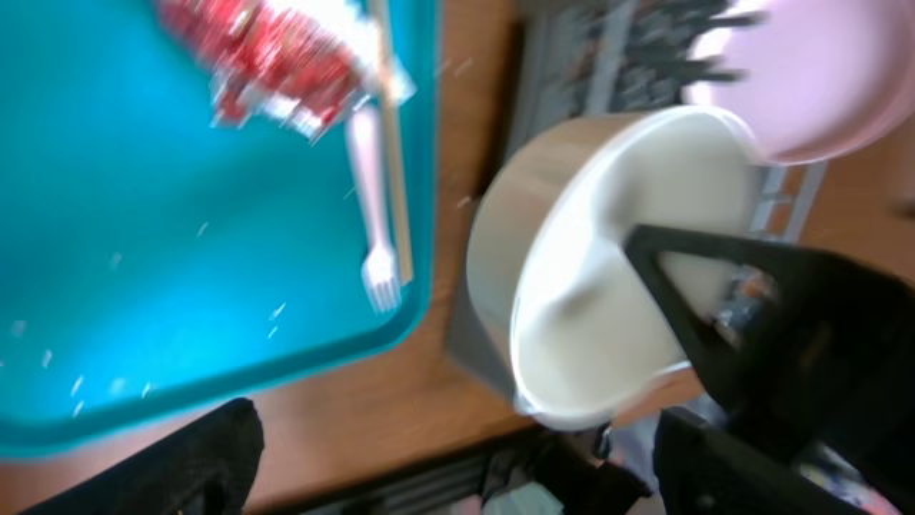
<question>From the camera's view, which side of the fork seen at (x=363, y=126), left or right, is nearer to the gripper?</question>
<answer>Right.</answer>
<question>If the fork seen at (x=363, y=126) were moved across to the opposite side of the gripper, which way would it go in the image, left or right?</question>
<answer>Right.</answer>
